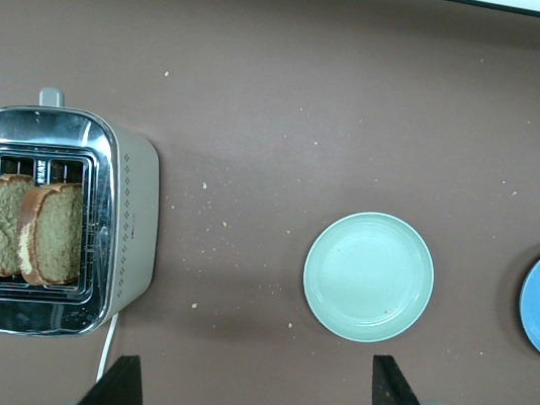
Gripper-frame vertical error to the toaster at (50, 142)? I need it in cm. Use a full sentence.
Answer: In the gripper frame, the vertical correction needed to align with the toaster at (50, 142) is 12 cm up.
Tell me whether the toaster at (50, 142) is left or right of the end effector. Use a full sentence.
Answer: To bring the tool in line with the toaster at (50, 142), nudge it left.
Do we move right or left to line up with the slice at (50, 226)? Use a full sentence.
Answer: In this image, the slice at (50, 226) sits on the gripper's left.
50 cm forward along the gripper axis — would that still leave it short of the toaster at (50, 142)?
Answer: Nope.
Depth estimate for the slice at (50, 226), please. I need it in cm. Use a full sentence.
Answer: The scene depth at the slice at (50, 226) is 39 cm.
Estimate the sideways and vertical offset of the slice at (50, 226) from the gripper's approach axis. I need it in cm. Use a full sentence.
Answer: The in-plane displacement from the gripper axis to the slice at (50, 226) amounts to 22 cm left and 3 cm up.
